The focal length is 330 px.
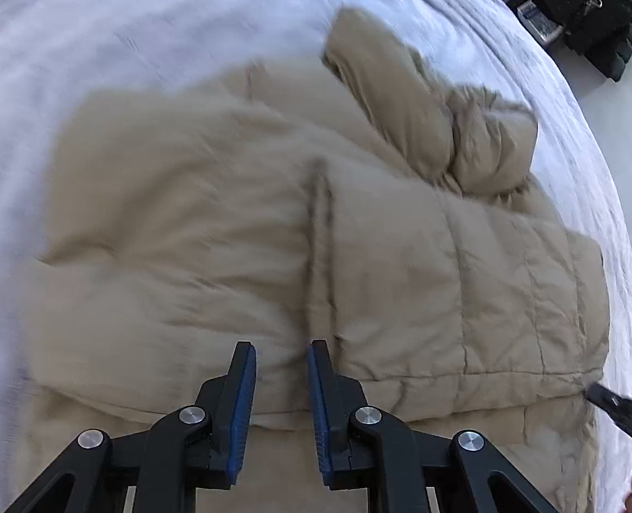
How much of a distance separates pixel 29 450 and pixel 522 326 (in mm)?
306

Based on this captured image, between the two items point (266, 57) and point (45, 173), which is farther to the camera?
point (266, 57)

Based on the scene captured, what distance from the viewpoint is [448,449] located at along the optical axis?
68 mm

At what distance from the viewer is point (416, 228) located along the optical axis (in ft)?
0.599

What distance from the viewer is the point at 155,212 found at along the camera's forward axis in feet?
0.482

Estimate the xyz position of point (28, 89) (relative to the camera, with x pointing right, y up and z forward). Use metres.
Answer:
(-0.213, 0.131, 0.160)

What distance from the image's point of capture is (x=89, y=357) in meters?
0.114

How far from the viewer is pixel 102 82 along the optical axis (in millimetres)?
184

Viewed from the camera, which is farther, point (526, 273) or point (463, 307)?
point (526, 273)

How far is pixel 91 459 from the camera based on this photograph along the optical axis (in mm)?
49

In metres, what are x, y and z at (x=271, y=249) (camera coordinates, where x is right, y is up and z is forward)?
(-0.023, 0.003, 0.169)

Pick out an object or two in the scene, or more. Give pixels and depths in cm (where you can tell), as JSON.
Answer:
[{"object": "dark coat", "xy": [599, 14]}, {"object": "large beige puffer jacket", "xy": [225, 231], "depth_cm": 16.1}]

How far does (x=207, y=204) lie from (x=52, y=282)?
0.086 metres

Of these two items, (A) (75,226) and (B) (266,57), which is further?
(B) (266,57)

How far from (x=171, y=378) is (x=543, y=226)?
0.323 meters

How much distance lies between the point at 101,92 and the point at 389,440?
0.203 m

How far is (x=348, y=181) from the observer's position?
0.585 feet

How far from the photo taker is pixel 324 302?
163mm
